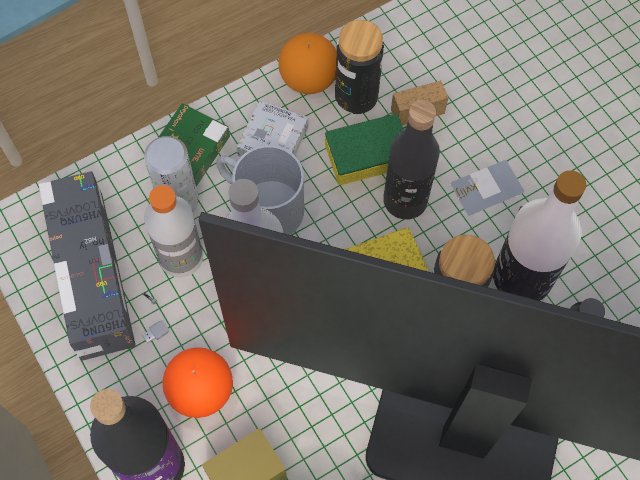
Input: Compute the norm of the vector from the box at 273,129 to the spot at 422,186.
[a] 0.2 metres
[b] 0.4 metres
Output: a
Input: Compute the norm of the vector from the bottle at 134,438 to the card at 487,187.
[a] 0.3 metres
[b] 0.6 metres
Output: b
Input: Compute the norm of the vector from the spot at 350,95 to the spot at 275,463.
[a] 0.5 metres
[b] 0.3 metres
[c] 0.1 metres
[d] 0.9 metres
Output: a
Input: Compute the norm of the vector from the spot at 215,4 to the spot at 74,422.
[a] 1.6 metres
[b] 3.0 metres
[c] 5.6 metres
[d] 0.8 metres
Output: a
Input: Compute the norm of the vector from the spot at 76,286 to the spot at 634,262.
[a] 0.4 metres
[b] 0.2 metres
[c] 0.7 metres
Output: c
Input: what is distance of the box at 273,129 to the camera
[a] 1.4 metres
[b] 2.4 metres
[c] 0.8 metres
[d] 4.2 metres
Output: a
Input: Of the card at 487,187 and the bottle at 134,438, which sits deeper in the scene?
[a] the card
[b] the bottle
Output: a
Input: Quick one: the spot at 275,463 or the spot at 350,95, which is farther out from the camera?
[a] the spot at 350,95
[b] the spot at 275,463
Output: a
